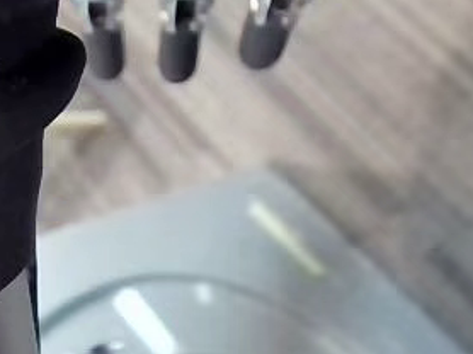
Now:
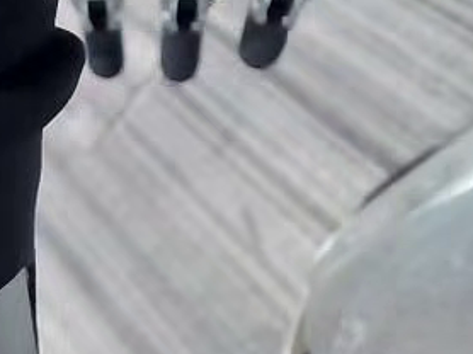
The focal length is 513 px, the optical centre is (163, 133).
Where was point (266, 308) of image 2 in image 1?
[399, 20]
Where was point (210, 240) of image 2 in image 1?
out of view
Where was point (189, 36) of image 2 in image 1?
on the gripper
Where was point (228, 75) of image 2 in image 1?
out of view
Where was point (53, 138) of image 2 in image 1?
out of view
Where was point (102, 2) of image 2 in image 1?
on the gripper
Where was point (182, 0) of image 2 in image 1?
on the gripper
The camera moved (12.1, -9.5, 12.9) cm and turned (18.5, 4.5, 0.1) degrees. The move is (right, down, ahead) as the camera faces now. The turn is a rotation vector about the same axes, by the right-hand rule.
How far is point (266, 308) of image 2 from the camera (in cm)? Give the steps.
In image 1: (399, 20)
Lens distortion: small
Corrected for the turn = (399, 20) rotated by (-18.5, -4.5, -0.1) degrees = (348, 188)
Parallax in y = 188 - 308 = -120 px
Pixels from centre = 188 - 133 = 55 px
Depth = (focal length * move down - pixels from centre * move ahead) / parallax = (513 * (-9.5) - 55 * 12.9) / (-120) = (-4873.5 - 709.5) / (-120) = -5583 / (-120) = 46.5 cm
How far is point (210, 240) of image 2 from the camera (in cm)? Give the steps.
In image 1: out of view, so can't triangulate
Estimated depth ≈ 50.4 cm
